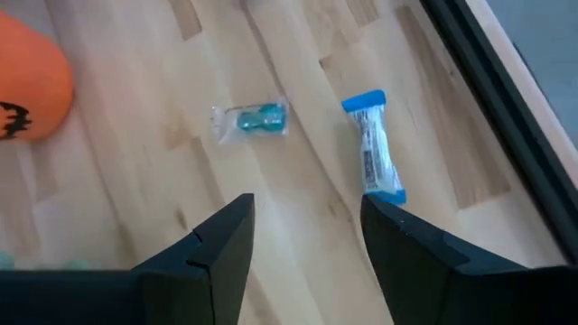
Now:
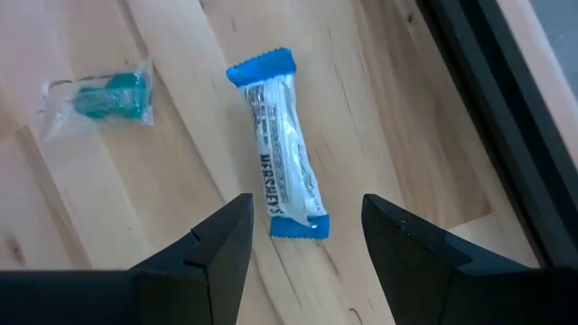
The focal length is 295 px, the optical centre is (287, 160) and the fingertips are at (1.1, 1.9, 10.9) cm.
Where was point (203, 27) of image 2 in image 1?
[321, 77]
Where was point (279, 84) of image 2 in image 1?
[376, 110]
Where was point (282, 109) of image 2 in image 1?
[379, 124]
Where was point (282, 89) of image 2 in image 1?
[378, 113]
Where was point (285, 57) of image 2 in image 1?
[380, 94]
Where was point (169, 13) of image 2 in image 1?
[299, 68]
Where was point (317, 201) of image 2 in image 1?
[399, 179]
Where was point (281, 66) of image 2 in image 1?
[377, 99]
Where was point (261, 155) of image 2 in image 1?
[365, 152]
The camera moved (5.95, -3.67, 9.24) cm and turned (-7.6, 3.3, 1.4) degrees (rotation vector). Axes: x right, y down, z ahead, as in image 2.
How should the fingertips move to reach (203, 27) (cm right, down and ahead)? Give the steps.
In image 1: (321, 77)
Lens distortion: small
With the camera's turn undone = (321, 77) rotated by (7.6, -3.3, -1.4) degrees = (302, 33)
Parallax in x = 302 − 203 = 99 px
Pixels from centre = 302 − 287 = 15 px
Depth = (focal length × move right − pixels from centre × move ahead) / parallax = (295 × 5.95 − 15 × 9.24) / 99 = (1755.25 − 138.6) / 99 = 1616.65 / 99 = 16.3 cm
Right of the camera = (x − centre x) × depth / focal length = (203 − 287) × 16.3 / 295 = -4.6 cm
Down from the camera = (y − centre y) × depth / focal length = (27 − 160) × 16.3 / 295 = -7.3 cm
From the fingertips = (right, down, depth) − fingertips = (-4.6, -7.3, 16.3) − (1.1, 1.9, 10.9) = (-5.7, -9.2, 5.4) cm
Between the fingers? no
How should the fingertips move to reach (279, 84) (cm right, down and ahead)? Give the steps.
In image 1: (376, 110)
Lens distortion: small
With the camera's turn undone = (376, 110) rotated by (7.6, -3.3, -1.4) degrees = (359, 68)
Parallax in x = 359 − 279 = 80 px
Pixels from centre = 359 − 287 = 72 px
Depth = (focal length × move right − pixels from centre × move ahead) / parallax = (295 × 5.95 − 72 × 9.24) / 80 = (1755.25 − 665.28) / 80 = 1089.97 / 80 = 13.6 cm
Right of the camera = (x − centre x) × depth / focal length = (279 − 287) × 13.6 / 295 = -0.4 cm
Down from the camera = (y − centre y) × depth / focal length = (84 − 160) × 13.6 / 295 = -3.5 cm
From the fingertips = (right, down, depth) − fingertips = (-0.4, -3.5, 13.6) − (1.1, 1.9, 10.9) = (-1.5, -5.4, 2.7) cm
Between the fingers? no
